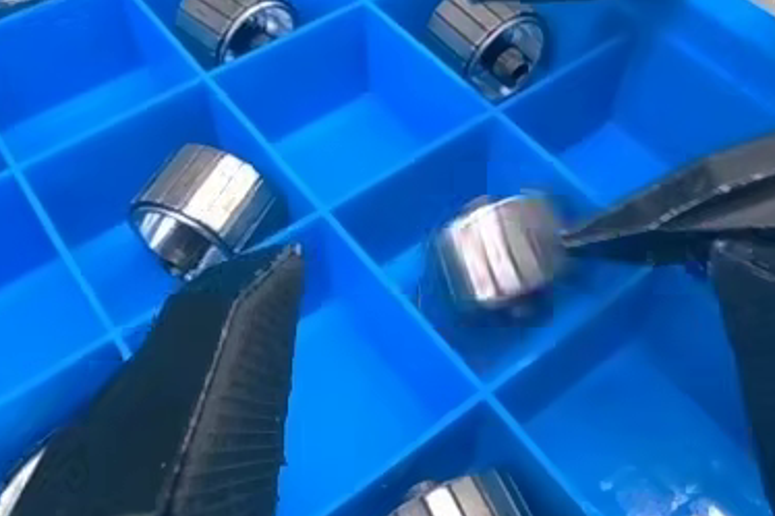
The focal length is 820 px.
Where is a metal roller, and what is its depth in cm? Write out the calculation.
Pixel: (206, 206)
Opposite edges: (151, 251), (253, 170)
Size in the image = sqrt((253 - 151)**2 + (251 - 170)**2) = 130 px
True size ~ 3.2 cm
Depth = focal length * true size / size in the image = 820 * 3.2 / 130 = 20.2 cm
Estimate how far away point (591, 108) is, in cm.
23.1
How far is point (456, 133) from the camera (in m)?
0.201
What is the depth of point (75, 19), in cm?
23.8
